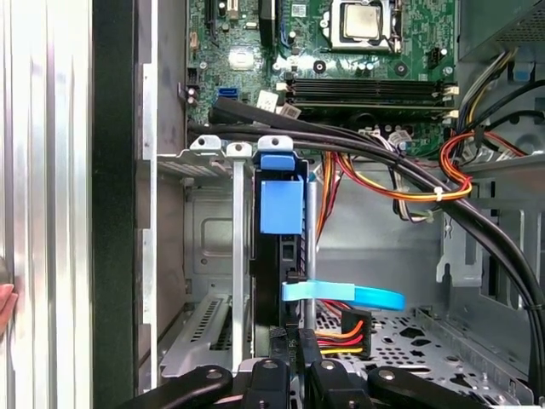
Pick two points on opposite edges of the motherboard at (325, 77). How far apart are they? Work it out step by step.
Physical size ≈ 24.2 cm
Opposite edges: (187, 77), (453, 77)
Size in pixels = 453 - 187 = 266 px
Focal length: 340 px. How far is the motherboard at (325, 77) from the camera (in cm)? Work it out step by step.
Depth = focal length · physical size / size in pixels = 340 · 24.2 / 266 = 30.9 cm
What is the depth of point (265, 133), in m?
0.24
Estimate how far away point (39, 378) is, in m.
0.33
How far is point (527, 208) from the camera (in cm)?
22.0
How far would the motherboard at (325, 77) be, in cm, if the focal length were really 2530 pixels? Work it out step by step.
Depth = focal length · physical size / size in pixels = 2530 · 24.2 / 266 = 230.2 cm
